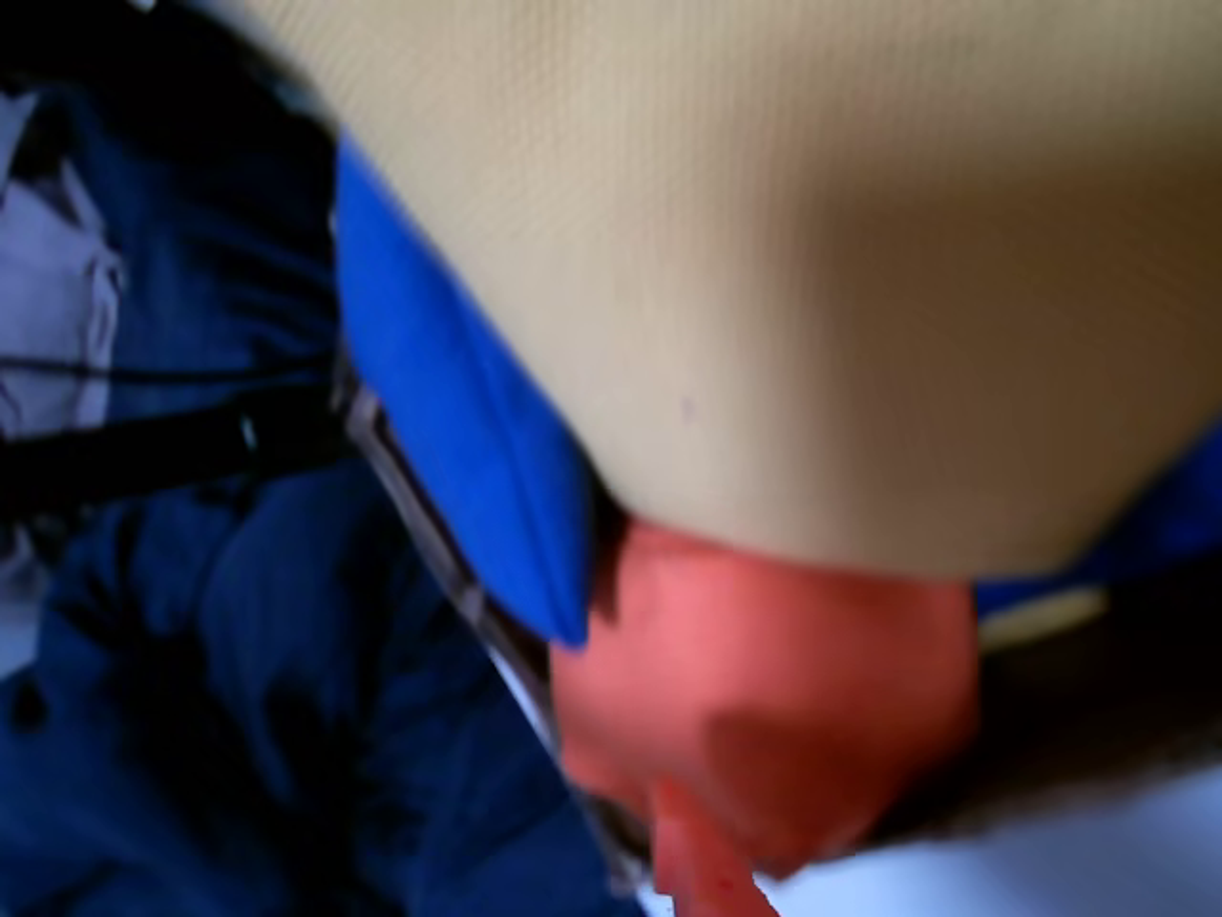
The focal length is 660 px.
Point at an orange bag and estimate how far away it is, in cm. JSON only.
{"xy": [764, 707], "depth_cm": 9.6}
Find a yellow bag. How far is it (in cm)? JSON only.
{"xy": [802, 268], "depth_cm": 6.5}
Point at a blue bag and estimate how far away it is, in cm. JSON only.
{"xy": [468, 459], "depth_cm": 10.5}
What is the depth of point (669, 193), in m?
0.064
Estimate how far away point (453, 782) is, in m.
0.385
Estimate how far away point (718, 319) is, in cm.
7.1
